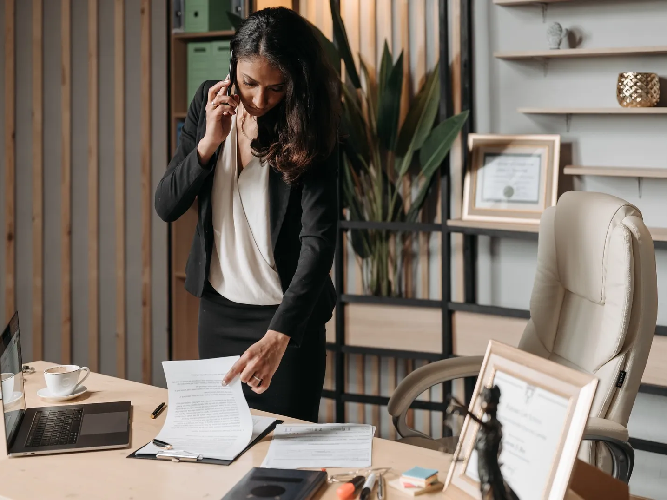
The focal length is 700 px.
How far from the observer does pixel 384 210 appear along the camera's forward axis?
3208 millimetres

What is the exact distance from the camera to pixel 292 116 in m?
1.69

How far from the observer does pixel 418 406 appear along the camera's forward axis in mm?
3148

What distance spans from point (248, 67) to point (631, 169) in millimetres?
1663

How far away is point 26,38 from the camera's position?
3.65 m

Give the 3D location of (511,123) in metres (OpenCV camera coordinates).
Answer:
(0.78, -0.55, 3.06)

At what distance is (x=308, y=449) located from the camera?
4.62 ft

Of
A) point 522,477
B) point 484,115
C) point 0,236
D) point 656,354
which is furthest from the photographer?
point 0,236

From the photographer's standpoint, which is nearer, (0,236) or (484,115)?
(484,115)

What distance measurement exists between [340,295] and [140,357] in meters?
1.22

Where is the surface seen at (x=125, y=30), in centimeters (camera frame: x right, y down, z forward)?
(-105, -111, 356)

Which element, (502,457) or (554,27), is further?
(554,27)

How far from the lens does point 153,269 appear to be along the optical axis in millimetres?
3620

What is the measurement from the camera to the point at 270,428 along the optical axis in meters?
1.52

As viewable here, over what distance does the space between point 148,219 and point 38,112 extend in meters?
0.81

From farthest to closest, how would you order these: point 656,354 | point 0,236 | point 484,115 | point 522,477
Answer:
point 0,236, point 484,115, point 656,354, point 522,477

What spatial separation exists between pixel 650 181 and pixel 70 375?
225 cm

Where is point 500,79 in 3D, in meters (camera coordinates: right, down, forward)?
(0.73, -0.74, 3.06)

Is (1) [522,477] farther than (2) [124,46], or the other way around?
(2) [124,46]

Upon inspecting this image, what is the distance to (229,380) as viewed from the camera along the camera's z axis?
142 centimetres

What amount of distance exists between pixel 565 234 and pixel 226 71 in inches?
79.5

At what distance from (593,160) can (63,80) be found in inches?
102

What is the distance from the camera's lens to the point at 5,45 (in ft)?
11.8
